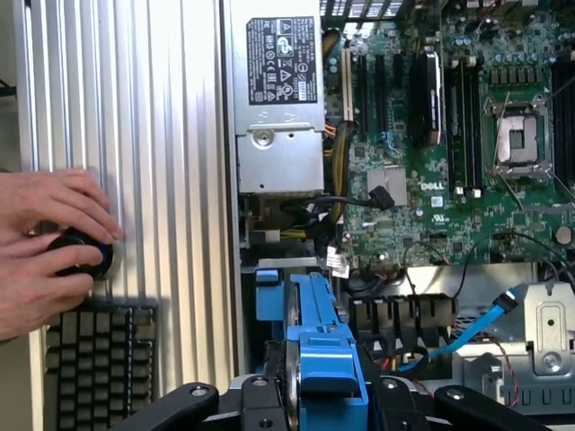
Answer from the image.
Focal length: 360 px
**For this photo, is the surface at (x=103, y=288) or the surface at (x=280, y=130) closer to the camera?**
the surface at (x=280, y=130)

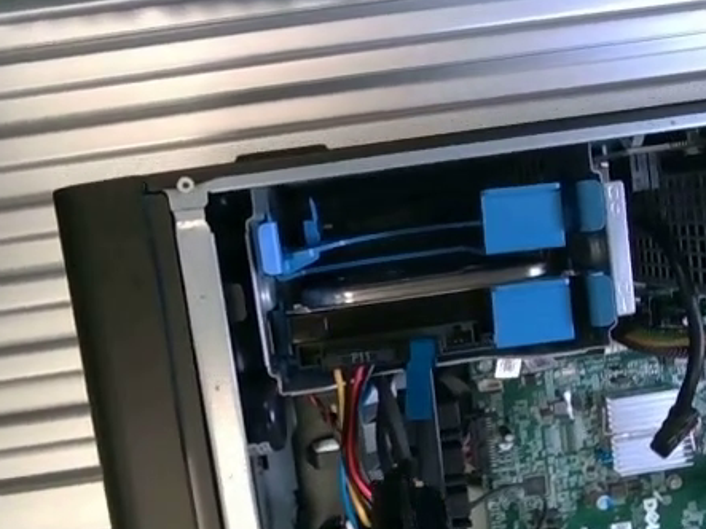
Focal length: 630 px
**For this photo, is the surface at (x=207, y=249) or the surface at (x=464, y=112) closer to the camera?**
the surface at (x=207, y=249)

